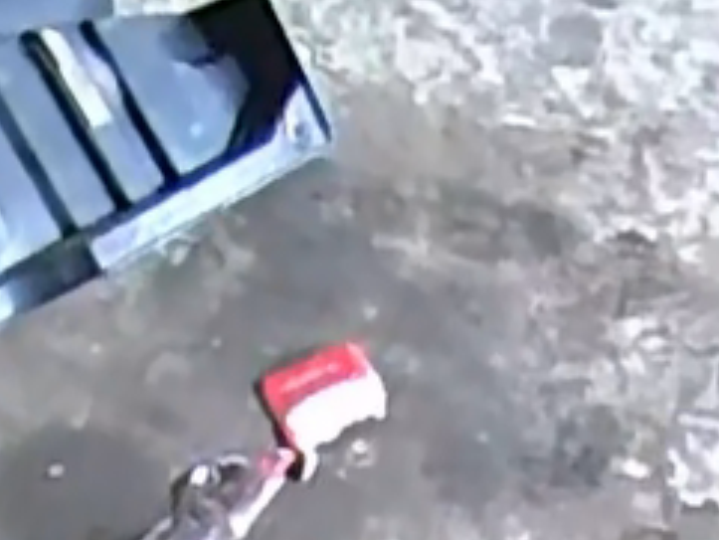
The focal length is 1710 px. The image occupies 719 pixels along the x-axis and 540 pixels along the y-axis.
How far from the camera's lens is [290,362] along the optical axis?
0.723 meters

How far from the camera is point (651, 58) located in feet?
2.981

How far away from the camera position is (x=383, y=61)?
876mm

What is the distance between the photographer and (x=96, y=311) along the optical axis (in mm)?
708

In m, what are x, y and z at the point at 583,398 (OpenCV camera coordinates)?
(0.093, 0.054, 0.734)

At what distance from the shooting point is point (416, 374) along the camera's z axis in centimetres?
72.6

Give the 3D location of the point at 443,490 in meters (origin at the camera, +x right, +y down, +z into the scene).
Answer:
(0.033, 0.088, 0.685)

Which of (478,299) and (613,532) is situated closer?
(613,532)

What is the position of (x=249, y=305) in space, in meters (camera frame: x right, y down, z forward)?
(-0.047, 0.015, 0.737)

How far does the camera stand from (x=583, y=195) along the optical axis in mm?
819

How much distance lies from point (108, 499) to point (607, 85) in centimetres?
37.1

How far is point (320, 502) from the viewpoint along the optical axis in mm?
670

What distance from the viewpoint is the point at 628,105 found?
0.875m

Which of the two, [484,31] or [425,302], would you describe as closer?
[425,302]

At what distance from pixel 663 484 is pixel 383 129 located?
23.0 cm

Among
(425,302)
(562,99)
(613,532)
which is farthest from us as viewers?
(562,99)

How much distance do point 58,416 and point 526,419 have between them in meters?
0.195

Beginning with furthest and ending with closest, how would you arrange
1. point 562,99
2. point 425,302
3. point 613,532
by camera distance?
point 562,99 > point 425,302 > point 613,532

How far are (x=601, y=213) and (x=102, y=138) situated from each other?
0.234 m

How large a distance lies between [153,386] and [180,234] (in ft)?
0.272

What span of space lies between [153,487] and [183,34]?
25.0cm

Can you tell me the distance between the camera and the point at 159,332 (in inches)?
28.18

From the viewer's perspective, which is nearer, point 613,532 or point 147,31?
point 613,532
